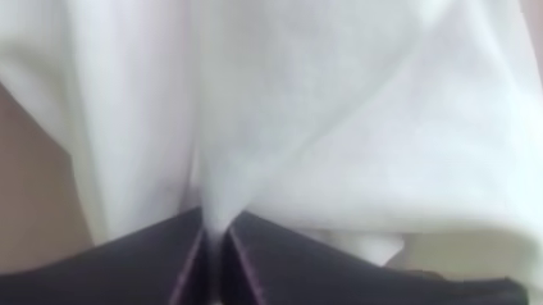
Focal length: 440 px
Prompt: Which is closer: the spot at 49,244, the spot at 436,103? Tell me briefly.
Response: The spot at 436,103, I think.

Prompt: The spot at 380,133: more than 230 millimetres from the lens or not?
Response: No

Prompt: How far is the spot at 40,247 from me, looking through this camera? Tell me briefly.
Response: It's 209 millimetres away.

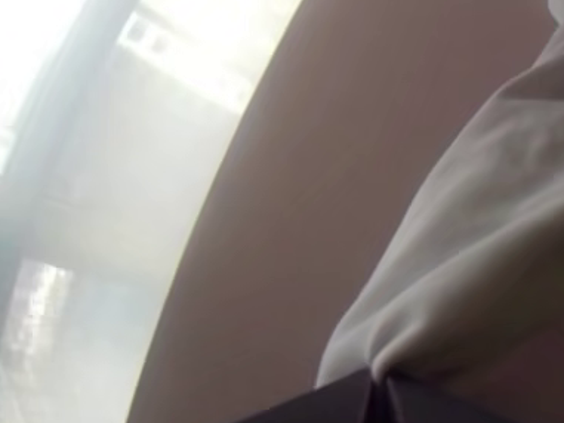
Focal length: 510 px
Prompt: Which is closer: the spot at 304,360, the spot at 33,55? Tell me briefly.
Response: The spot at 304,360, I think.

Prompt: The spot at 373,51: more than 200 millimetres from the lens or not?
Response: Yes

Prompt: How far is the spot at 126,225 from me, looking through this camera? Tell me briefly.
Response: It's 702 millimetres away.

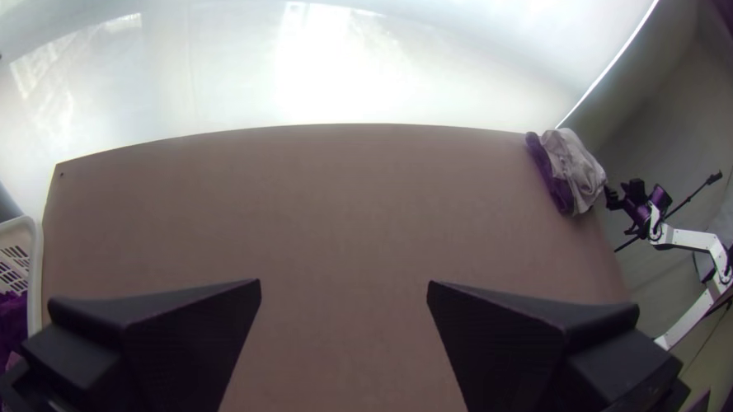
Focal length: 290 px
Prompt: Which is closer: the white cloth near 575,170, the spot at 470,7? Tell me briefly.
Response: The spot at 470,7, I think.

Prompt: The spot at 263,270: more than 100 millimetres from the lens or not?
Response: Yes

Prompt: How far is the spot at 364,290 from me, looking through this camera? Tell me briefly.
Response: It's 312 millimetres away.

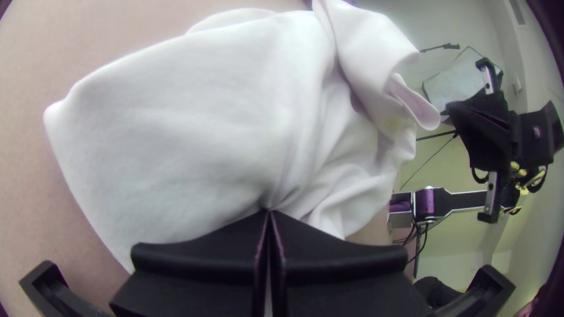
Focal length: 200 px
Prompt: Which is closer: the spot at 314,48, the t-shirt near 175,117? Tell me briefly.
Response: The t-shirt near 175,117, I think.

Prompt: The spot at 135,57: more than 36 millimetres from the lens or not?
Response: Yes

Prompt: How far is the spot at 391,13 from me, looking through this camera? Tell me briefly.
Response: It's 1003 millimetres away.

